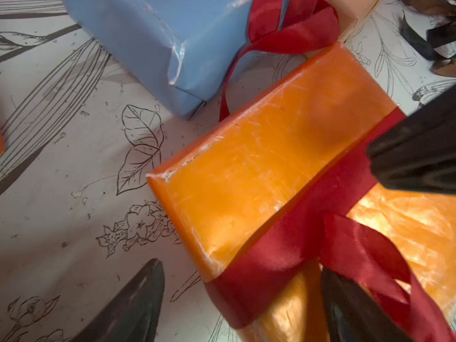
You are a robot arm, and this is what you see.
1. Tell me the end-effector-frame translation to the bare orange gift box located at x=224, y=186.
8mm left; 29mm up; 18mm forward.
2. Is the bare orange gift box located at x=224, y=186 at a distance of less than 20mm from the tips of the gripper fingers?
No.
